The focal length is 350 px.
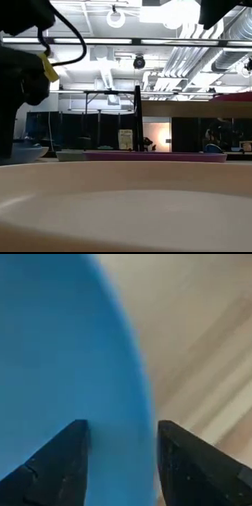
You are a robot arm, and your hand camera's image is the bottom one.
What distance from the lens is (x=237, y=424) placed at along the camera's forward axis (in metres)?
0.14

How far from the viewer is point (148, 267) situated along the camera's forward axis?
11.4 cm

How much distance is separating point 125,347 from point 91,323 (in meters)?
0.01

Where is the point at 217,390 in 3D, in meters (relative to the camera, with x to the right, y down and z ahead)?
(0.034, 0.004, 0.137)

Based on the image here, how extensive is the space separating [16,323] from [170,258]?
0.05 meters

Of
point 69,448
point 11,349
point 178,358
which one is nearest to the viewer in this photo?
point 69,448

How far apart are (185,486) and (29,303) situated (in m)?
0.07

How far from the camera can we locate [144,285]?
0.379ft

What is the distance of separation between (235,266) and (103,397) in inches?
2.60

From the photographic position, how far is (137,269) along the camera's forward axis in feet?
0.37

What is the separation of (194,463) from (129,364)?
0.04 meters

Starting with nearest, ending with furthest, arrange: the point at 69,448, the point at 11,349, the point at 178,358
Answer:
the point at 69,448 → the point at 11,349 → the point at 178,358

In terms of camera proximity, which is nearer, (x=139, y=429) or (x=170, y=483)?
(x=170, y=483)

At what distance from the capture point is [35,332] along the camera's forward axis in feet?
0.34

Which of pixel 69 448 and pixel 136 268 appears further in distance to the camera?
pixel 136 268

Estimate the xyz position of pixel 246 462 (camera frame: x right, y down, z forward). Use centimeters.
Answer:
(4.9, 3.4, 15.1)

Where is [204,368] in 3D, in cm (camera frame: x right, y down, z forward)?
(2.8, -0.4, 13.2)

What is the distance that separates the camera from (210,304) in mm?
126

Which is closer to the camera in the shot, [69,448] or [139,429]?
[69,448]

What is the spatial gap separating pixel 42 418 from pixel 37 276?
44 millimetres

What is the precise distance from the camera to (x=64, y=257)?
101mm

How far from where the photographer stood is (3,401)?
10.8 cm

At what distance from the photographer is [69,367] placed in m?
0.11
